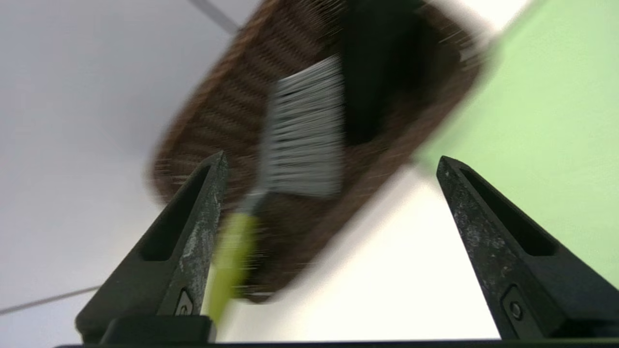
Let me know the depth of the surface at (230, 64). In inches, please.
12.2 inches.

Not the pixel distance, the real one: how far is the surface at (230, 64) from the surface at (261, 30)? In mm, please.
45 millimeters.

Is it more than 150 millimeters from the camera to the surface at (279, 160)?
Yep.

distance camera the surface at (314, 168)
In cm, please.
32.0 centimeters.

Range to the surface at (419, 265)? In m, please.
0.322 meters.

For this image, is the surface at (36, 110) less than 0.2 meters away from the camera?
Nope.

